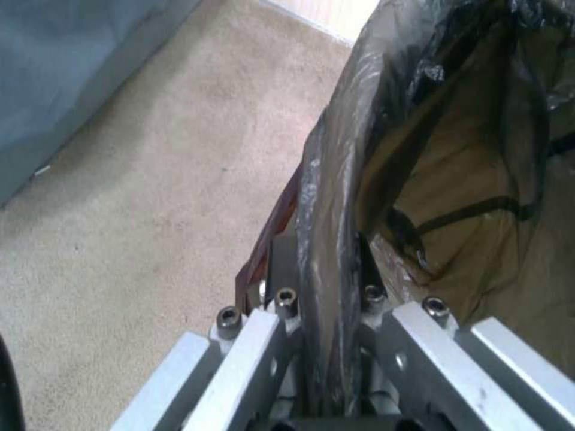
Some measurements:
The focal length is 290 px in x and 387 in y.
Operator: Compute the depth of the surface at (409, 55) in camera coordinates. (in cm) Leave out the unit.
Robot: 12.4
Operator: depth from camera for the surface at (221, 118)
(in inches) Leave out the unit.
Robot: 23.0
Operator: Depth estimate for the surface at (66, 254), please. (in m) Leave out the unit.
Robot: 0.394
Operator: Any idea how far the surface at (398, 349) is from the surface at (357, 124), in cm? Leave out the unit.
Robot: 6.0
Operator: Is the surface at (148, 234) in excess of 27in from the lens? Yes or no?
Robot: no
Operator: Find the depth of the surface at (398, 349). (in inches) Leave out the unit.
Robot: 3.5
